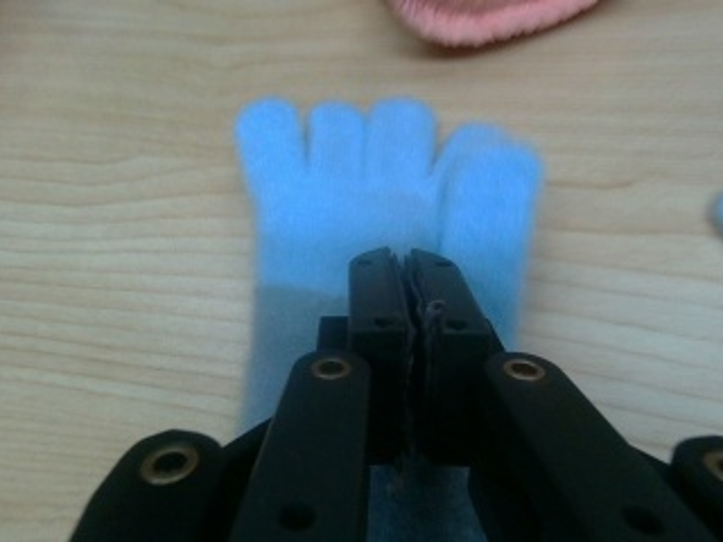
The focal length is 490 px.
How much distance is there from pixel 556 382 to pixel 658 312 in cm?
6.5

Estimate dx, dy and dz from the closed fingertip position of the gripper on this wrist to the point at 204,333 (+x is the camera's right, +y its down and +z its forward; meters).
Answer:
(-0.047, 0.010, 0.015)

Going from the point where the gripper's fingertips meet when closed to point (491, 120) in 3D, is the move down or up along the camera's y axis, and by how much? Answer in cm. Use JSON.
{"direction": "up", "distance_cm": 5.3}

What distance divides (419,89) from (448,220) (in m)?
0.079

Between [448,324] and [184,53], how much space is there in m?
0.175

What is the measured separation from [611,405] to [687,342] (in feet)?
0.079

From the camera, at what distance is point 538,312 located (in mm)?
114

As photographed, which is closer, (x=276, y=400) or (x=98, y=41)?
(x=276, y=400)

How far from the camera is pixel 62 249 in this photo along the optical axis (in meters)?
0.149

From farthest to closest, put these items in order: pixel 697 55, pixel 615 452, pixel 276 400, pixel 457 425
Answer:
pixel 697 55, pixel 276 400, pixel 457 425, pixel 615 452

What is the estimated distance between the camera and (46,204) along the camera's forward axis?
160 millimetres

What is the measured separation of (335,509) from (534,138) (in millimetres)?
131

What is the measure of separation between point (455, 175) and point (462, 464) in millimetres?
63

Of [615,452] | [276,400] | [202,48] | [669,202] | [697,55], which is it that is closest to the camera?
[615,452]

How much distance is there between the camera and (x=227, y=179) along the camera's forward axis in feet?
0.509

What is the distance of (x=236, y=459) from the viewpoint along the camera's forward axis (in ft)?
0.199

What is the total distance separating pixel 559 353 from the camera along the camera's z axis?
114mm

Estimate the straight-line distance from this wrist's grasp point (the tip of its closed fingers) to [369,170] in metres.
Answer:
0.032

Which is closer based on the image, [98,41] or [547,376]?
[547,376]

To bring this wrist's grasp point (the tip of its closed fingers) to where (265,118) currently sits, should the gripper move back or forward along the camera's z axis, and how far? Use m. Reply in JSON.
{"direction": "forward", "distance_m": 0.018}

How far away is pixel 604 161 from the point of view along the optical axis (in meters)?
0.140

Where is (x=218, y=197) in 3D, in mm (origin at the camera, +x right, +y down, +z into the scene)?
(-45, -23, 152)

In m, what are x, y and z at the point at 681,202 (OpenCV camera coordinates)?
(0.084, -0.018, 0.130)

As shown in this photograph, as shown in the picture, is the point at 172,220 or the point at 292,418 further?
the point at 172,220

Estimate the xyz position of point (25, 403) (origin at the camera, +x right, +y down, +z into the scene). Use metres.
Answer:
(-0.086, 0.034, 0.123)

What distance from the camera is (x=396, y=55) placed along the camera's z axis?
0.177 meters

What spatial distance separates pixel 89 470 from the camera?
11.2cm
